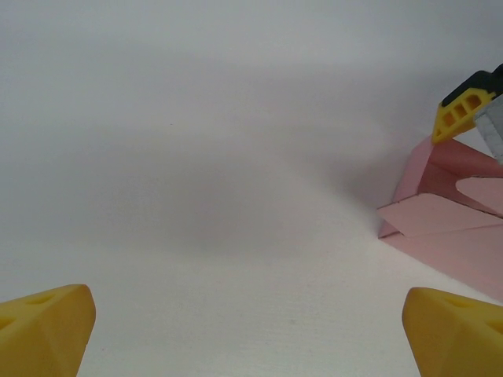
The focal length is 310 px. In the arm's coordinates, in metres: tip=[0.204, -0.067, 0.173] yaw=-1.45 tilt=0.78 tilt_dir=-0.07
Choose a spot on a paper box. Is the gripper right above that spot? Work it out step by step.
Paper box: pixel (448, 220)
Going straight down, the gripper lands at: (217, 291)
Error right in the image ≈ 0.156 m
Error up in the image ≈ 0.049 m
Image right, in the arm's axes = (cos(yaw), sin(yaw)) = (cos(-1.45), sin(-1.45)) = (0.121, -0.993)
Image up, in the arm's axes = (-sin(yaw), cos(yaw)) = (0.993, 0.121)
Move = error right × image right + error up × image up = 0.156 × (0.121, -0.993) + 0.049 × (0.993, 0.121) = (0.068, -0.149) m
Target = tip + move = (0.204, -0.067) + (0.068, -0.149) = (0.272, -0.216) m
Length of the move = √(0.068² + (-0.149)²) = 0.164 m
Lined up (within 0.02 m)? 0.164 ≥ 0.02, so no
